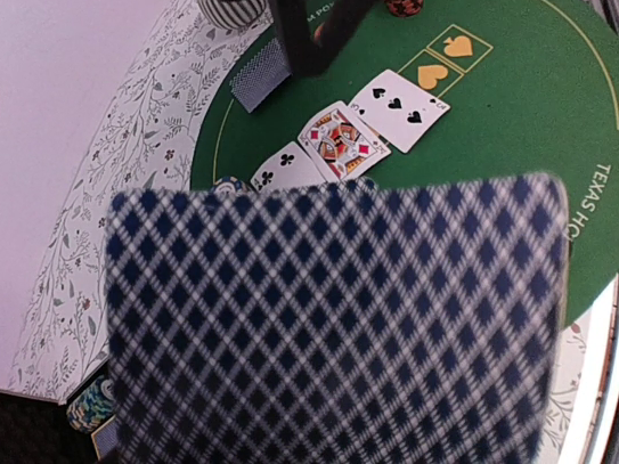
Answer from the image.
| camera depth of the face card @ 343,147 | 0.353 meters |
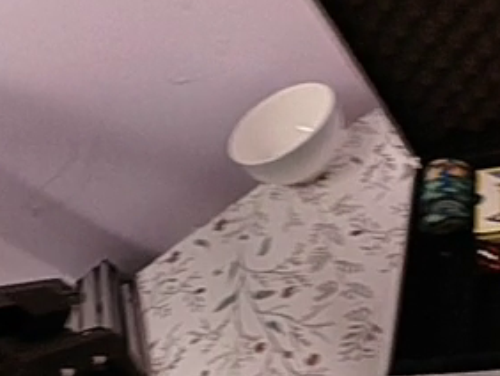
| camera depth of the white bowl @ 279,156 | 0.549 meters |
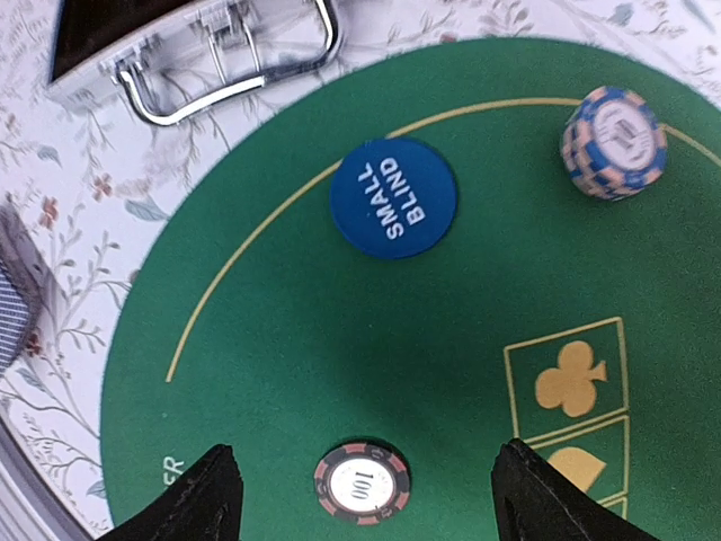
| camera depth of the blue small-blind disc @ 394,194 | 0.145 meters |
